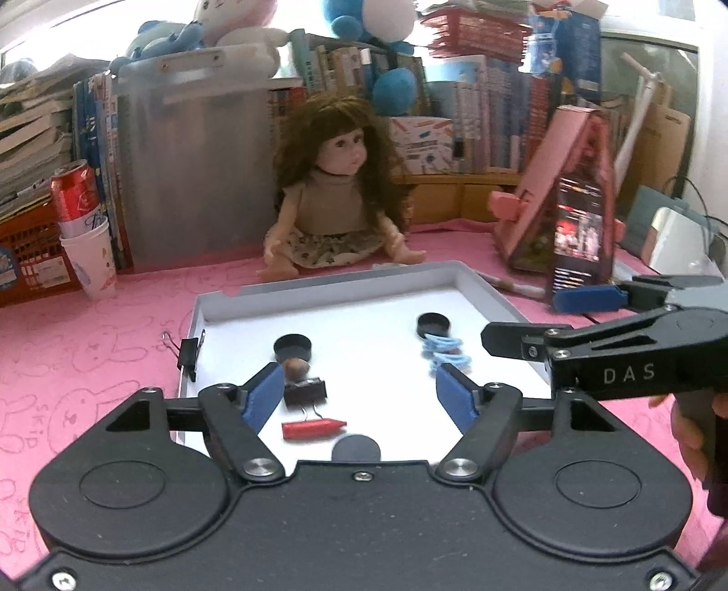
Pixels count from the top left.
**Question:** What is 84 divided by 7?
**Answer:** 84 divided by 7 is 12.

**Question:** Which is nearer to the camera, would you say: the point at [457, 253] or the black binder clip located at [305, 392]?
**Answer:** black binder clip located at [305, 392]

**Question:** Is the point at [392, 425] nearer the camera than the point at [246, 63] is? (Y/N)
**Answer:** Y.

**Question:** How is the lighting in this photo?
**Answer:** Bright, with overexposed windows behind

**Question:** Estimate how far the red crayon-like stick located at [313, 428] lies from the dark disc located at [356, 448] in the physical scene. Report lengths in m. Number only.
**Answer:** 0.033

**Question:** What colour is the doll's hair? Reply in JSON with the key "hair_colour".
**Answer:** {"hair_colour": "brown"}

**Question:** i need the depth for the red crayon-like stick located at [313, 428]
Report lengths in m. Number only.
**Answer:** 0.222

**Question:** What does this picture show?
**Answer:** A black gripper is held over a white tray of small items on a pink-covered table, with a long-haired doll, books and soft toys behind it.

